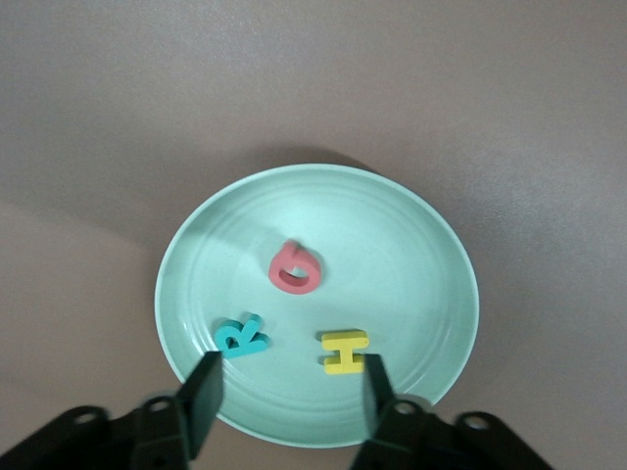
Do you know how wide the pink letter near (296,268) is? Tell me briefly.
The pink letter near (296,268) has a width of 34 millimetres.

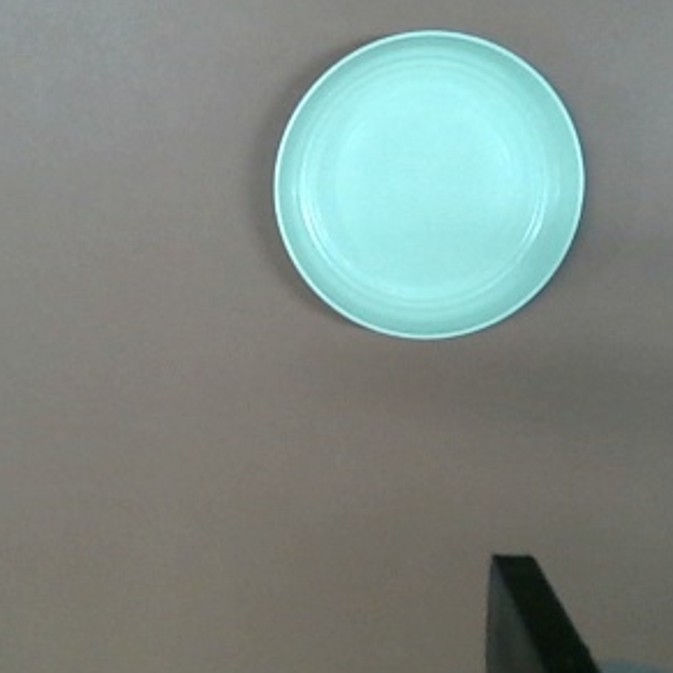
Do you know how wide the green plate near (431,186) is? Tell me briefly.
The green plate near (431,186) has a width of 200 millimetres.

